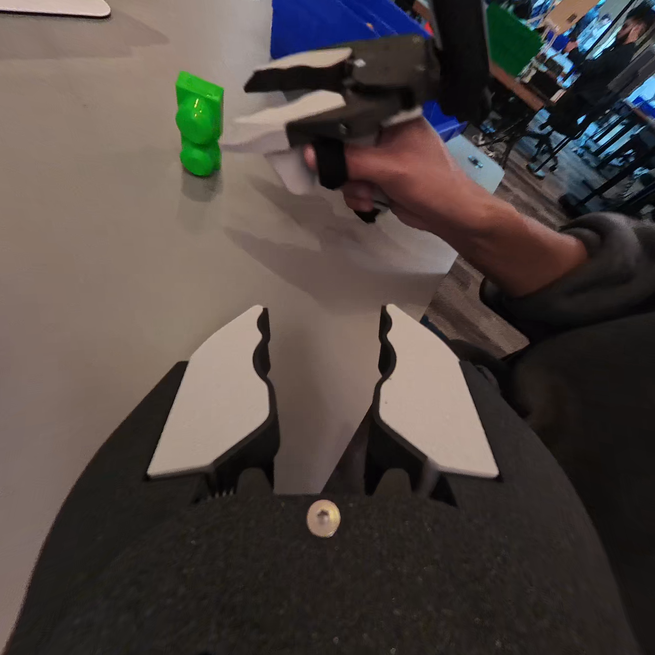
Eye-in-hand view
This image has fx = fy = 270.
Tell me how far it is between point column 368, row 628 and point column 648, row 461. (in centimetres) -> 26.4 centimetres
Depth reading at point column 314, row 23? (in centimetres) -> 35.8 centimetres
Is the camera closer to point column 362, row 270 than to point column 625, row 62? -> yes
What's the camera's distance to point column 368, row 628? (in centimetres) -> 3.8 centimetres
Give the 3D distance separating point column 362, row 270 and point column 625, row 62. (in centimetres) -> 424.6 centimetres
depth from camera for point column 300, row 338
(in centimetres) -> 21.3 centimetres
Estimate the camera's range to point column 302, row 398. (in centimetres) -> 19.1 centimetres
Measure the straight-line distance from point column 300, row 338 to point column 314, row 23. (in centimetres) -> 43.0 centimetres
